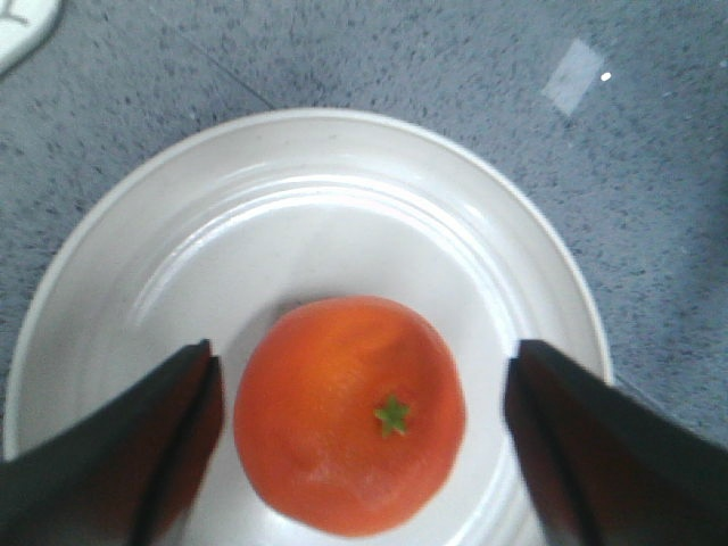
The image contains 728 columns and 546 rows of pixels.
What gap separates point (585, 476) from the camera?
0.085 m

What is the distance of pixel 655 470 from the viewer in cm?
6.9

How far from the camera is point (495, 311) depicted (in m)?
0.223

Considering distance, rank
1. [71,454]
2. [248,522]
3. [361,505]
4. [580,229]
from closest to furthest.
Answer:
[71,454]
[361,505]
[248,522]
[580,229]

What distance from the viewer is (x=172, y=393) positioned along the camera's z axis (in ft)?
0.302

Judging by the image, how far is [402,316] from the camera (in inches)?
6.46

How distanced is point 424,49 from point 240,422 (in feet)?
0.581

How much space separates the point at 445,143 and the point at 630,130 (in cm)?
11.5

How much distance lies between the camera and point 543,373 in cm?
9.9

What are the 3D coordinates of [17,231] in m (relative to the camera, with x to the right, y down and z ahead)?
(-0.118, -0.006, 0.191)

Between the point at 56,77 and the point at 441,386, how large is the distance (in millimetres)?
175

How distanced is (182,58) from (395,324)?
0.138 metres

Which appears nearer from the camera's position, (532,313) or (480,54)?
(532,313)

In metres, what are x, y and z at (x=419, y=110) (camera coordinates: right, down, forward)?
(0.024, -0.060, 0.243)

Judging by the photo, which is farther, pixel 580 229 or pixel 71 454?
pixel 580 229

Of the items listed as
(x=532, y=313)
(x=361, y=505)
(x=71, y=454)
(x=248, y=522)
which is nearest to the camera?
(x=71, y=454)

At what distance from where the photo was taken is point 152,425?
0.085 metres

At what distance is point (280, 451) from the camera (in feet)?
0.482

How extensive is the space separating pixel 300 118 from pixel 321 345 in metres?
0.085

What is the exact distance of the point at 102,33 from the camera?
0.701 ft

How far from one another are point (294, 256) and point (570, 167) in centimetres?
13.4

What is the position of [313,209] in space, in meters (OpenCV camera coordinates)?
(-0.020, -0.015, 0.215)

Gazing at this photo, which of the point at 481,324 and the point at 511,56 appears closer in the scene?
the point at 481,324
